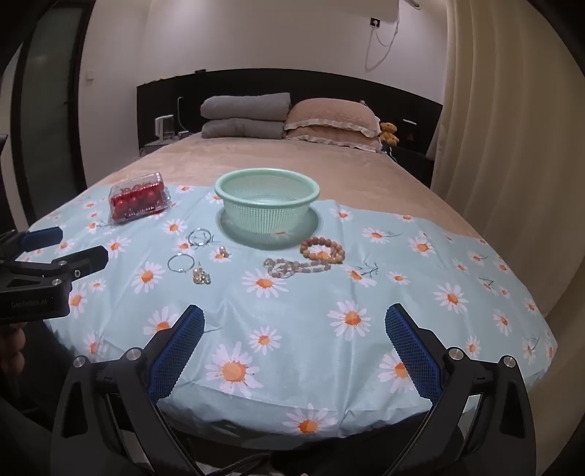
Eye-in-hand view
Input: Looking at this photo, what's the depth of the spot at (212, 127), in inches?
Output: About 53.9 in
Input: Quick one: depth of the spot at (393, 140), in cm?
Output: About 155.6 cm
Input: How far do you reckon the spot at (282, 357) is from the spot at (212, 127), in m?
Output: About 1.577 m
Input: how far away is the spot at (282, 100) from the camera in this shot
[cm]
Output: About 132.4 cm
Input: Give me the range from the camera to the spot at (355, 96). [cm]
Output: About 153.9 cm
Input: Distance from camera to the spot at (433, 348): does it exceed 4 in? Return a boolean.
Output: False
